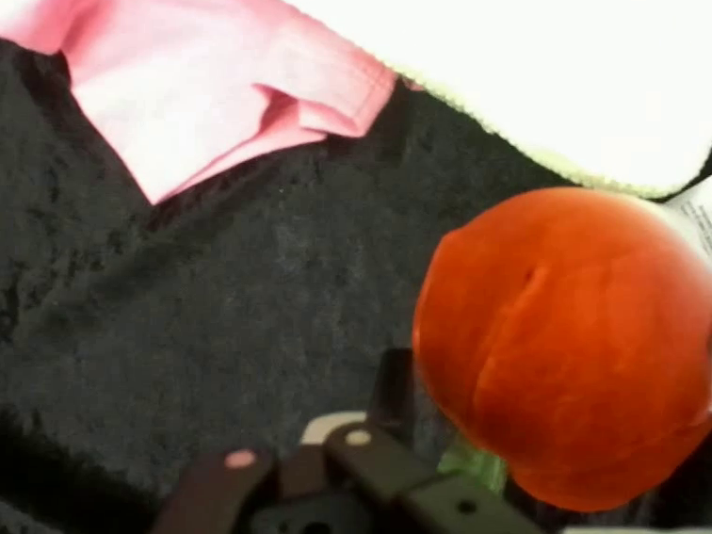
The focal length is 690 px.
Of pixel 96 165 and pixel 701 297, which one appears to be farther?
pixel 96 165

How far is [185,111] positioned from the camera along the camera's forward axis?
0.778 feet

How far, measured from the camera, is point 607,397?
0.136 meters

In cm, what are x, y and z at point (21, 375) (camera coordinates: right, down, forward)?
(-12.5, 4.1, 28.2)

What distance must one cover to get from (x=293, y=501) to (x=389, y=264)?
0.118 metres

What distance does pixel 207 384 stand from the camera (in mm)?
252

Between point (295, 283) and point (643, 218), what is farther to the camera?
point (295, 283)

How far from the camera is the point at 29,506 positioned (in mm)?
279

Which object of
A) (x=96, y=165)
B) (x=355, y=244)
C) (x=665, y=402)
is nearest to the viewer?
(x=665, y=402)

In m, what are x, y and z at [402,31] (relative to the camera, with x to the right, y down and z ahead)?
(0.012, -0.059, 0.175)

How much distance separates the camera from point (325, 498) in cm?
11.3

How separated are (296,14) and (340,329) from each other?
0.097m

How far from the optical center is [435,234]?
0.215m

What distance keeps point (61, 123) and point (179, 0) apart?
0.065 metres

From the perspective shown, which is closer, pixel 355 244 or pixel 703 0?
pixel 703 0

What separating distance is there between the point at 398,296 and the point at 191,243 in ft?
0.249

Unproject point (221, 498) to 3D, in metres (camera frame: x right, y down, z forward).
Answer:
(-0.019, 0.034, 0.103)

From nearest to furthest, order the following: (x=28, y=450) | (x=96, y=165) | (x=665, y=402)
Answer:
1. (x=665, y=402)
2. (x=96, y=165)
3. (x=28, y=450)

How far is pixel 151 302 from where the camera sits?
10.10 inches

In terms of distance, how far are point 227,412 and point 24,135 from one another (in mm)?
124

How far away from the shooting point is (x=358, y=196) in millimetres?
223

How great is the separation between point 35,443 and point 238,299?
10.7 centimetres

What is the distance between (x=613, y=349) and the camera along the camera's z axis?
0.440 feet
